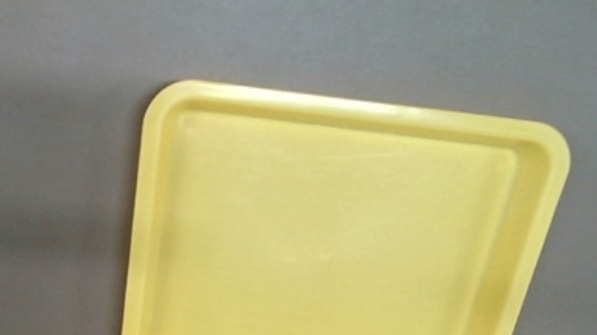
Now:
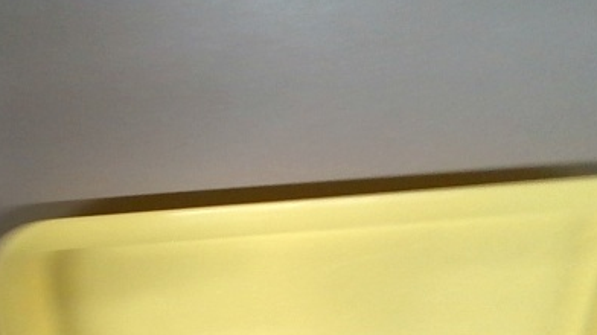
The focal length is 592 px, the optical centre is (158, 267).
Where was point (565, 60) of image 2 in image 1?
[494, 55]
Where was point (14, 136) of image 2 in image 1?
[182, 37]
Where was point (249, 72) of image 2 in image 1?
[320, 26]
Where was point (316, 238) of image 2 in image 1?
[340, 137]
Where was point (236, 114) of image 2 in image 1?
[308, 50]
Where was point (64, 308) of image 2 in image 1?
[181, 153]
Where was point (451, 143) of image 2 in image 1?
[426, 92]
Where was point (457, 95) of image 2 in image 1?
[433, 63]
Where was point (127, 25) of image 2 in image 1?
out of view
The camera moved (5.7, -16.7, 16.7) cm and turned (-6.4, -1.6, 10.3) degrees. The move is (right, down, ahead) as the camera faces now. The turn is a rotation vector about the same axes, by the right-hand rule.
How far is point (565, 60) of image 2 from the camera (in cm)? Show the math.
Match in image 1: (494, 55)
Lens distortion: small
Corrected for the turn = (494, 55) rotated by (6.4, 1.6, -10.3) degrees = (482, -91)
Shift in y = -91 - 60 = -151 px
Pixels from centre = -91 - 267 = -358 px
Depth = (focal length · move down - pixels from centre · move ahead) / shift = (592 · (-16.7) - (-358) · 16.7) / (-151) = (-9886.4 - (-5978.6)) / (-151) = -3907.8 / (-151) = 25.9 cm
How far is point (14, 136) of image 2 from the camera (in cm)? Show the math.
Match in image 1: (182, 37)
Lens distortion: small
Corrected for the turn = (182, 37) rotated by (6.4, 1.6, -10.3) degrees = (150, -45)
Shift in y = -45 - 136 = -181 px
Pixels from centre = -45 - 267 = -312 px
Depth = (focal length · move down - pixels from centre · move ahead) / shift = (592 · (-16.7) - (-312) · 16.7) / (-181) = (-9886.4 - (-5210.4)) / (-181) = -4676 / (-181) = 25.8 cm
